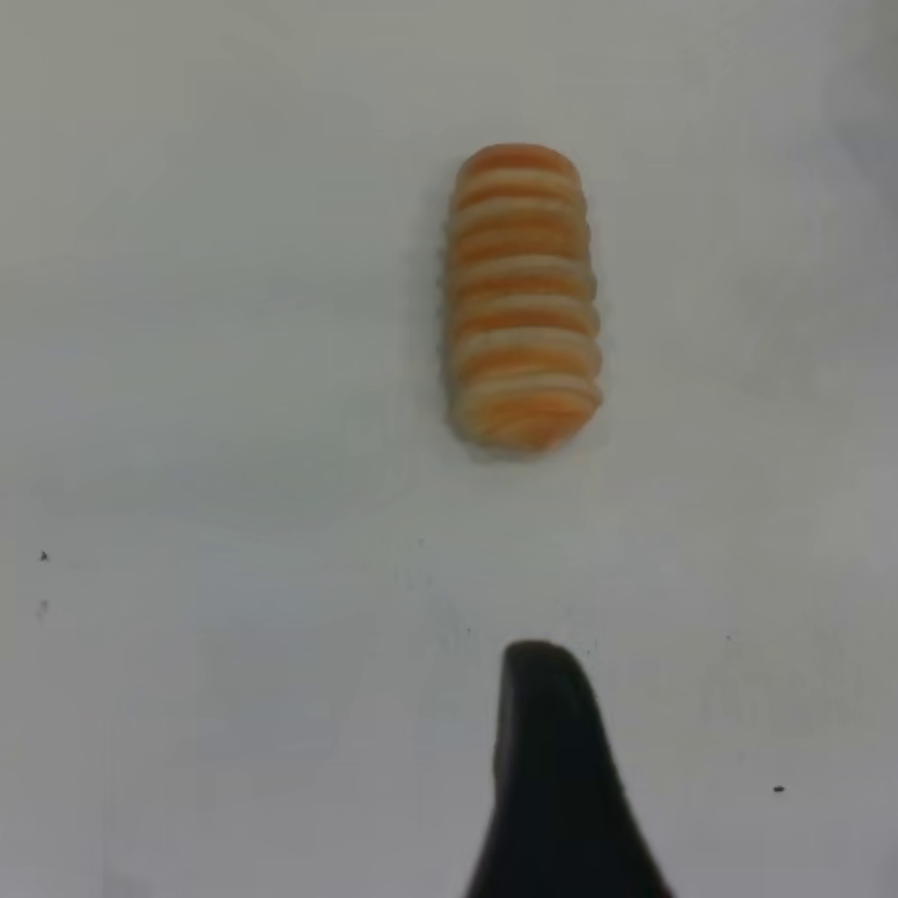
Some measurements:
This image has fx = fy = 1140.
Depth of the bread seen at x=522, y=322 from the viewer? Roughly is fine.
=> I'd say 48 cm.
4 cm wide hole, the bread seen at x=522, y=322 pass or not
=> no
